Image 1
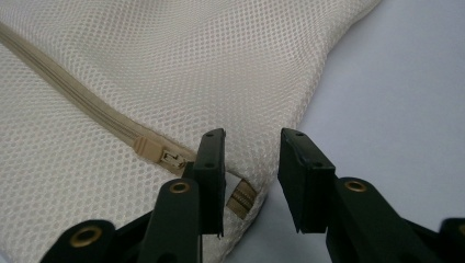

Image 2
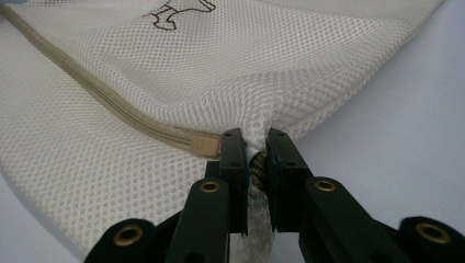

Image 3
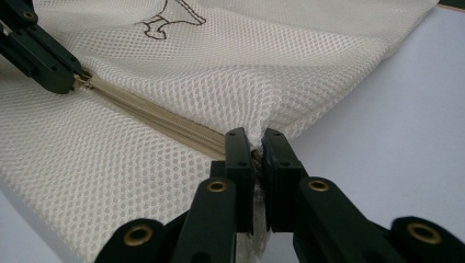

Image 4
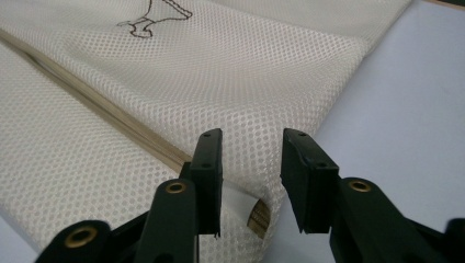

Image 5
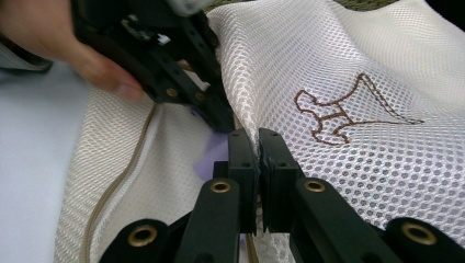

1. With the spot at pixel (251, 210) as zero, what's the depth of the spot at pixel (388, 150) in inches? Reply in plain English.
The spot at pixel (388, 150) is 2.1 inches farther back.
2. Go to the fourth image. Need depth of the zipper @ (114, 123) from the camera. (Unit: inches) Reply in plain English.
Roughly 7.1 inches from the viewpoint.
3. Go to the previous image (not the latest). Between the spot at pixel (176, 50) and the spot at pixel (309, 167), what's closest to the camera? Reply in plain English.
It's the spot at pixel (309, 167).
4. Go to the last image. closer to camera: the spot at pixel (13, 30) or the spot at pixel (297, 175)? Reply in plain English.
Pretty sure it's the spot at pixel (297, 175).
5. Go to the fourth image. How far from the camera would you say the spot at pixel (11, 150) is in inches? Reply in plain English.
The spot at pixel (11, 150) sits about 6.4 inches away.
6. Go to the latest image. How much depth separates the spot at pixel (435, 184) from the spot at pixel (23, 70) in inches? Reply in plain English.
4.3 inches farther.
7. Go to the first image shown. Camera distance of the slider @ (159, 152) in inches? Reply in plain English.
5.0 inches, roughly.
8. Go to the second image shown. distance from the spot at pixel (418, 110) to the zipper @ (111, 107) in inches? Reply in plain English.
Approximately 9.2 inches.
